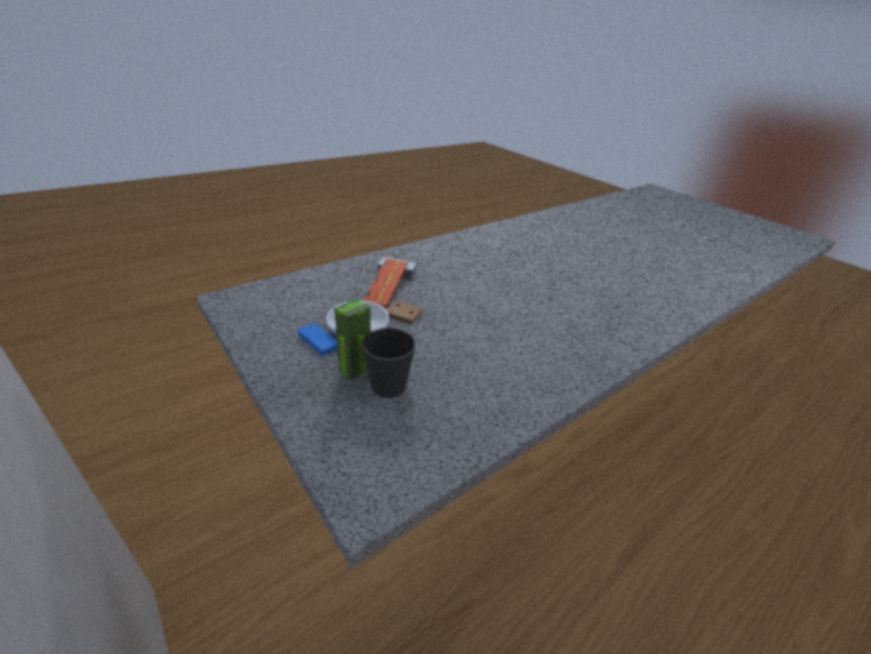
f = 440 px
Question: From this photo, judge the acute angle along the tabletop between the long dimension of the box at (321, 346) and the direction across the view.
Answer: 45°

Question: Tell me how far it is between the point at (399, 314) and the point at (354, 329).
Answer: 8.6 in

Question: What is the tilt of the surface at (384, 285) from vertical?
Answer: 78°

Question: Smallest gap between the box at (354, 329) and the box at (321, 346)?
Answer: 2.0 in

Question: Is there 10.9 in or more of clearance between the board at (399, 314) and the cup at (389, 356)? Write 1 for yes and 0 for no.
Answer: 0

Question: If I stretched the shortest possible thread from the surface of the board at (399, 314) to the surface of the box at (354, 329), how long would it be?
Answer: 5.8 in

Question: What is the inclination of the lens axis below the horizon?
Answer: 35°

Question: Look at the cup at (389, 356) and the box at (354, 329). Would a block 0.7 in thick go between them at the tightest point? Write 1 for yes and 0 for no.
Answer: 0

